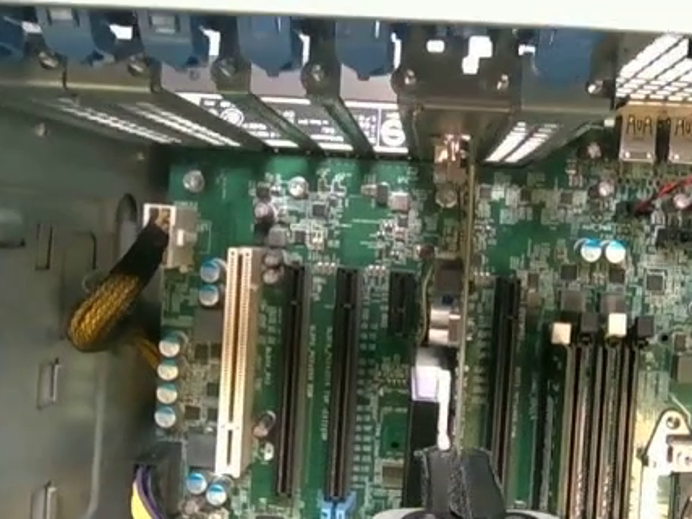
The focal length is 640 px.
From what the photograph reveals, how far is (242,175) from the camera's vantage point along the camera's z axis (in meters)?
0.258

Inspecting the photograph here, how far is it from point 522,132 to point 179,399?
6.85 inches

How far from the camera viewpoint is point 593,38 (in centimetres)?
11.9

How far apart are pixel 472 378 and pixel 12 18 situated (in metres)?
0.189

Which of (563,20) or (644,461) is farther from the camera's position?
(644,461)

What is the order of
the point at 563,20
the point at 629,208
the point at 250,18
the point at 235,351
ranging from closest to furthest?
the point at 563,20 < the point at 250,18 < the point at 629,208 < the point at 235,351

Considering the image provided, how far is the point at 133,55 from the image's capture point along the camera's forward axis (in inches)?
5.72

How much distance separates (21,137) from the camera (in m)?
0.181

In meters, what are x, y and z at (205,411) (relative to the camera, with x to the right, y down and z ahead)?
(-0.055, 0.060, 0.262)

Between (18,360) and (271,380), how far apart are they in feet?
0.314

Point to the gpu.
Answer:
(451, 305)

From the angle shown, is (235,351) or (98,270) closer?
(98,270)

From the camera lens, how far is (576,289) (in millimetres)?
243

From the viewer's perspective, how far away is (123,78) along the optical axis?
14.7 centimetres

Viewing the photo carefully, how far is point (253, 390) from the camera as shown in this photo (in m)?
0.259

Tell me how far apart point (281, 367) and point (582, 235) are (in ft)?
0.425

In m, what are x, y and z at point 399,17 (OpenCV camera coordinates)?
(0.008, -0.038, 0.099)

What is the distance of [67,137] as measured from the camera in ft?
0.665
